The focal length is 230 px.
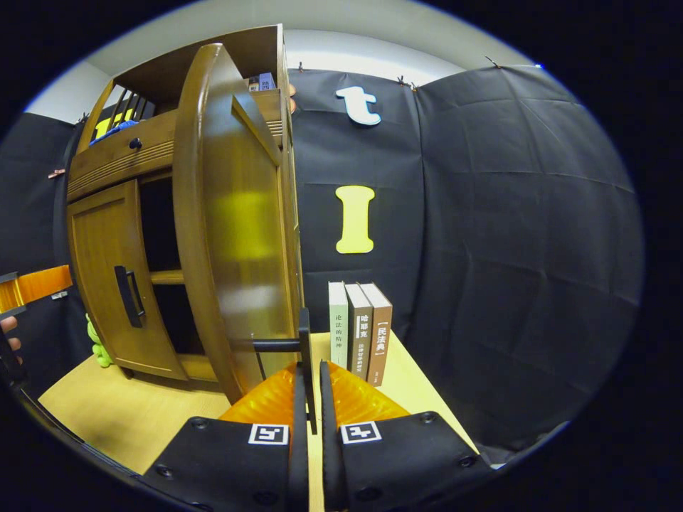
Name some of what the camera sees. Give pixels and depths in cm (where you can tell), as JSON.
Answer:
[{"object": "table", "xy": [134, 412]}, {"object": "books", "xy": [360, 333], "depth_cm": 51.2}]

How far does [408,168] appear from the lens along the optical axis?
1.04 meters

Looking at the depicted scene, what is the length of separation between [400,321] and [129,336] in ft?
4.07

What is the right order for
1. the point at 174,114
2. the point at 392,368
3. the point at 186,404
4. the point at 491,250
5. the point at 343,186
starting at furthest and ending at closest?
the point at 343,186
the point at 491,250
the point at 392,368
the point at 186,404
the point at 174,114

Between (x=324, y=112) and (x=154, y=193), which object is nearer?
(x=154, y=193)

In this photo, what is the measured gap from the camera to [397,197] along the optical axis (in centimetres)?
105.6

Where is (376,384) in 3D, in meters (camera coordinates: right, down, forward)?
(0.114, 0.414, 0.556)

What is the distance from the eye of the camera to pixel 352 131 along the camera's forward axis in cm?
92.7

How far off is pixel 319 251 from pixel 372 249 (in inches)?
10.10

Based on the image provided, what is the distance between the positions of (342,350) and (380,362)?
107 millimetres

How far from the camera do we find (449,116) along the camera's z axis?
826 millimetres

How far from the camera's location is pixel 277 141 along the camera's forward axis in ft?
1.06

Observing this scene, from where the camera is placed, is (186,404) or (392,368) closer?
(186,404)

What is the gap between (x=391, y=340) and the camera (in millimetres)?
807

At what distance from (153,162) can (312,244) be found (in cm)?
76.0

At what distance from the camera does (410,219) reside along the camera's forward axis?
1.10 meters

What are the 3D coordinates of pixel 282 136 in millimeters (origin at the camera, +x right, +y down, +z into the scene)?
(-91, -229, 324)

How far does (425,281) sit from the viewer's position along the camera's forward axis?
115.4cm
